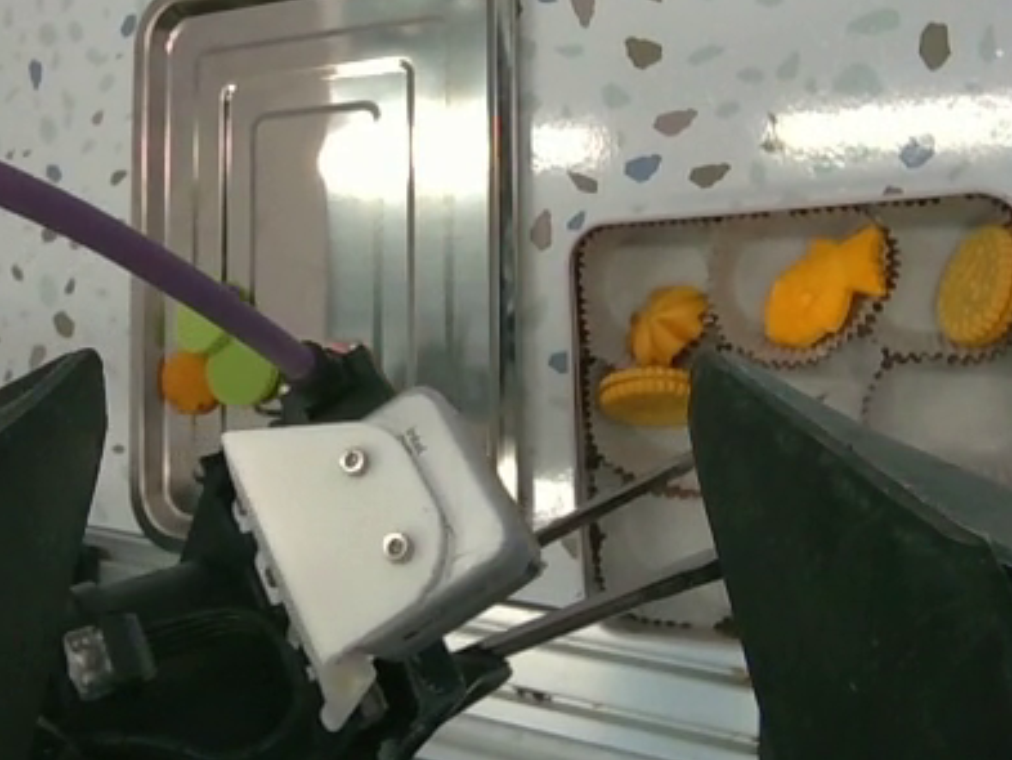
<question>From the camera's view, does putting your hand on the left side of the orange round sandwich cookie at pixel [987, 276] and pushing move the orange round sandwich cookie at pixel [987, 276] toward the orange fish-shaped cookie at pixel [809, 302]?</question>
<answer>No</answer>
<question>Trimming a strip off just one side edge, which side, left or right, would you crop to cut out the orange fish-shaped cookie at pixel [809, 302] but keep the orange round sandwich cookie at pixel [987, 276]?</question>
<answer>Left</answer>
